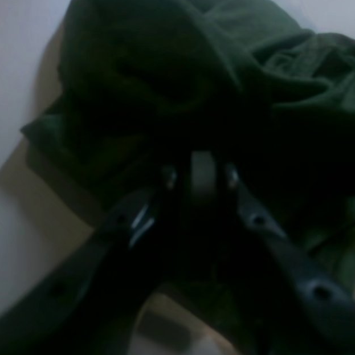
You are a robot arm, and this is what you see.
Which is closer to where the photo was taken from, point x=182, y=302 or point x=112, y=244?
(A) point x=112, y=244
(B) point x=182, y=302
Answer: (A)
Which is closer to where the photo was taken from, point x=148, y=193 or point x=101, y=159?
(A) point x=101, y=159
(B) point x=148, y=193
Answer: (B)
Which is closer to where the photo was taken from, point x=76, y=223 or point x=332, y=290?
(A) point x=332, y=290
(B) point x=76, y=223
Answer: (A)
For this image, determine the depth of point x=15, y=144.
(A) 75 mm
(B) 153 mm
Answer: (B)
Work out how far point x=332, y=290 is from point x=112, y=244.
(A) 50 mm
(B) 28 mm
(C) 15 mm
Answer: (A)
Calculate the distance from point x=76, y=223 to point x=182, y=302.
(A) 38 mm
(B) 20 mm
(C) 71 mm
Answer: (C)
